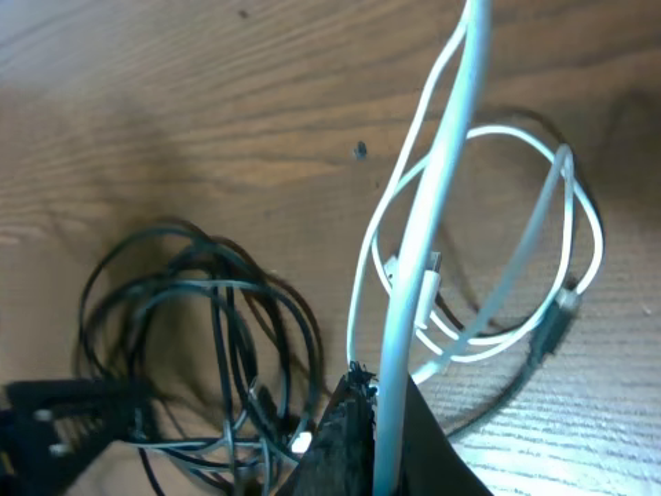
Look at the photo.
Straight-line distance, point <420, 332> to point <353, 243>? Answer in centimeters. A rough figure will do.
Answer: 6 cm
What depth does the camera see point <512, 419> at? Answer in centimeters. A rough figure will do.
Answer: 19 cm
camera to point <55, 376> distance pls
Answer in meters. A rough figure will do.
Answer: 0.43 m
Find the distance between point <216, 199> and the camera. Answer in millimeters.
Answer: 305 mm
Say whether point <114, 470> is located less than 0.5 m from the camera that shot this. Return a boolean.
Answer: true
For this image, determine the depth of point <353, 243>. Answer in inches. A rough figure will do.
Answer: 9 in
